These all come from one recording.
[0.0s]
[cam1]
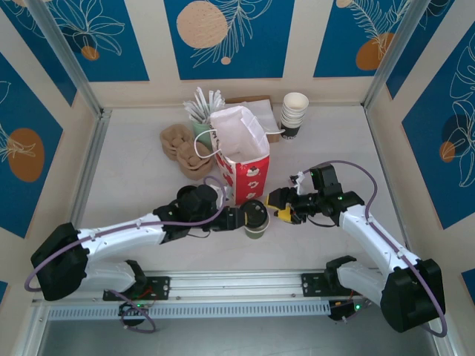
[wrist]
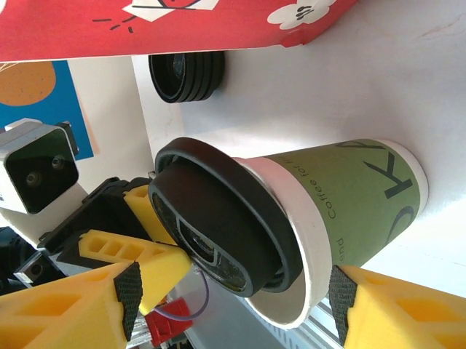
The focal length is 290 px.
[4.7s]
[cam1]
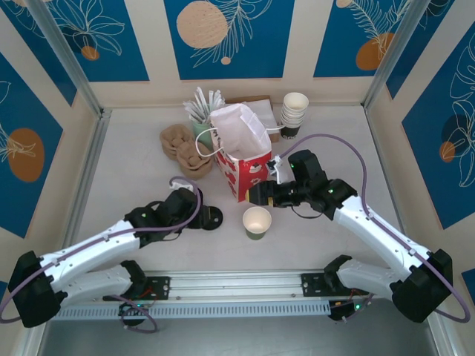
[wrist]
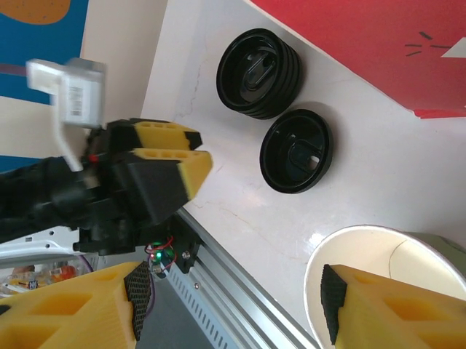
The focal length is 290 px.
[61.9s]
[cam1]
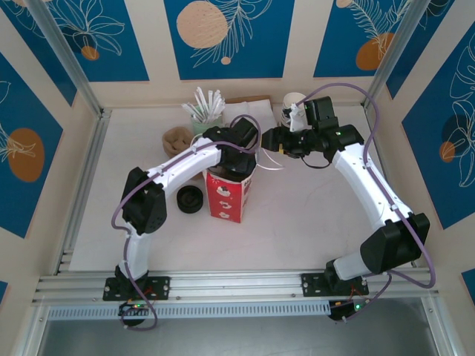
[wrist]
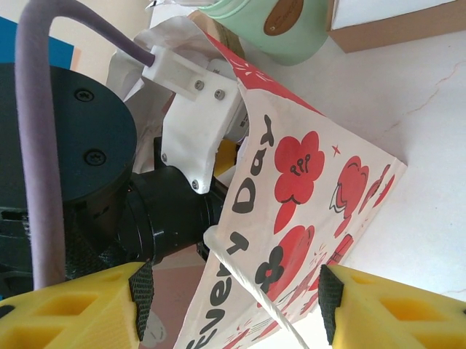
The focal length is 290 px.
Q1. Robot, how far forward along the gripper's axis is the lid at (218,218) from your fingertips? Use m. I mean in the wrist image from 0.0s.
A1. 0.020 metres

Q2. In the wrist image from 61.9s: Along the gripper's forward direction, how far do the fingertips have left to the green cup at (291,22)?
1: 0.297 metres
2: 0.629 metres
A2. 1: 0.297 metres

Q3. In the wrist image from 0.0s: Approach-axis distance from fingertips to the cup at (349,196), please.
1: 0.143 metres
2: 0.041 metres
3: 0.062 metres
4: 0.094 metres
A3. 2: 0.041 metres

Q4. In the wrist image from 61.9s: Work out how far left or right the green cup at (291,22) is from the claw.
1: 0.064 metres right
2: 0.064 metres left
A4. 1: 0.064 metres right

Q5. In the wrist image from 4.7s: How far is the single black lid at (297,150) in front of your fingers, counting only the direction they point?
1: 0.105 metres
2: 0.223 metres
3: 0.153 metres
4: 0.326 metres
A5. 2: 0.223 metres

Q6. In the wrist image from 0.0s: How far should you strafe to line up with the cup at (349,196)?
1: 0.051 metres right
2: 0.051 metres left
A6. 1: 0.051 metres right

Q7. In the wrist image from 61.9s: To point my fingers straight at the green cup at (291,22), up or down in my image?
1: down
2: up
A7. 2: up

